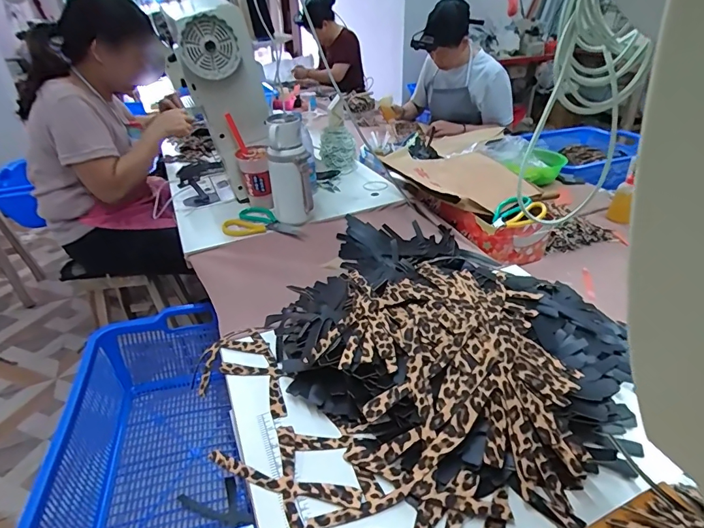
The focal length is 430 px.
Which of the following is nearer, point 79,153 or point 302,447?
point 302,447

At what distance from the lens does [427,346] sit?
498mm

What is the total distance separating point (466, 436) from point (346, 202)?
69.1cm

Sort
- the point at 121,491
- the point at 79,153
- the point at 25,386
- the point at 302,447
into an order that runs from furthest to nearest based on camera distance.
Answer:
the point at 25,386 > the point at 79,153 > the point at 121,491 > the point at 302,447

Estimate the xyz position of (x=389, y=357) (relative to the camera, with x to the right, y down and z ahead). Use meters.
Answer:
(0.043, 0.106, 0.490)

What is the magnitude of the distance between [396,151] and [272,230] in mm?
618

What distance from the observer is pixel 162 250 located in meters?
1.280

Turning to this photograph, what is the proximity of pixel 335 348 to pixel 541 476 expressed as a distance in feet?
0.802

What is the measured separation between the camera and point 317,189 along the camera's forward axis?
1104mm

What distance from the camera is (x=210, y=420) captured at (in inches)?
35.58

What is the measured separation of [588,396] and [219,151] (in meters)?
1.252

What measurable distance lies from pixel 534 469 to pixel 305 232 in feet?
2.057

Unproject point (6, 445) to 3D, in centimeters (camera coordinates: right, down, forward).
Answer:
(-111.0, 58.4, 137.5)

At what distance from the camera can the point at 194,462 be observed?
0.816m

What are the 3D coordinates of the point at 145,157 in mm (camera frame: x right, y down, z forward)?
(-547, -282, 1133)

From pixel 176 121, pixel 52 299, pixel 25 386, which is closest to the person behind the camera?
pixel 176 121

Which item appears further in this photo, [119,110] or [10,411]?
[10,411]

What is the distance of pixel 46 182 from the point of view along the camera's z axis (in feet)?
3.684

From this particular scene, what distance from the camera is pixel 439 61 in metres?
1.728

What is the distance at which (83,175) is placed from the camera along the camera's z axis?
3.600ft

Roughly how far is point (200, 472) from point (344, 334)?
0.501 metres

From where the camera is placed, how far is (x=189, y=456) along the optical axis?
0.828m
